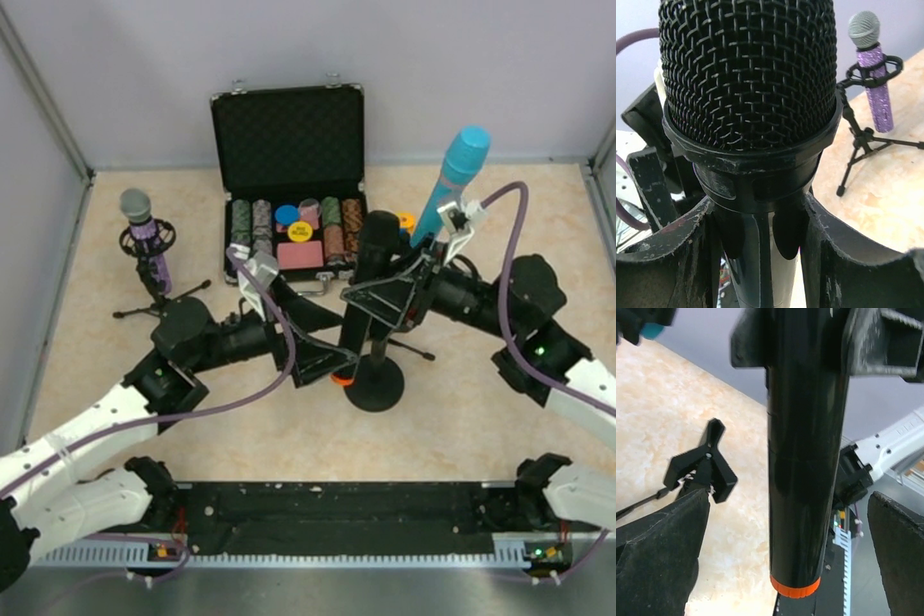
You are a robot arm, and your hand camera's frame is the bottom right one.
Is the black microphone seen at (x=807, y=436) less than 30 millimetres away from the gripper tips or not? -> No
